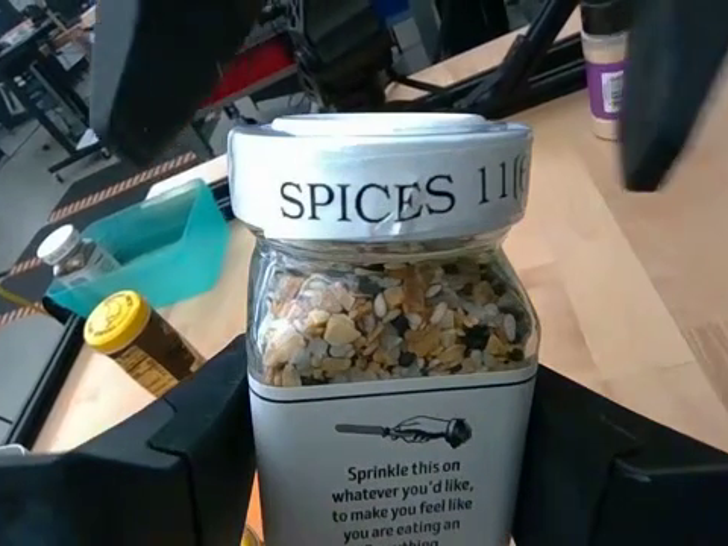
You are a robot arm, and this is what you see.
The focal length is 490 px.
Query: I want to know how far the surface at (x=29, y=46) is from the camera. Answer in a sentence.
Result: From the lens, the surface at (x=29, y=46) is about 335.0 centimeters away.
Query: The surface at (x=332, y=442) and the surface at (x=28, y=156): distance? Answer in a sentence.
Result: Measured in 3D, the distance from the surface at (x=332, y=442) to the surface at (x=28, y=156) is 604.0 centimeters.
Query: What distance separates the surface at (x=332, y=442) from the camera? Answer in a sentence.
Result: The depth of the surface at (x=332, y=442) is 6.9 centimeters.
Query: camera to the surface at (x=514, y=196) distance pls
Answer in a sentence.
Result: The surface at (x=514, y=196) is at a depth of 6.6 centimeters.
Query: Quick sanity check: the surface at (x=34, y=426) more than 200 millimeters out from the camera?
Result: Yes
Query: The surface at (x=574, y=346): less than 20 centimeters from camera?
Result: No
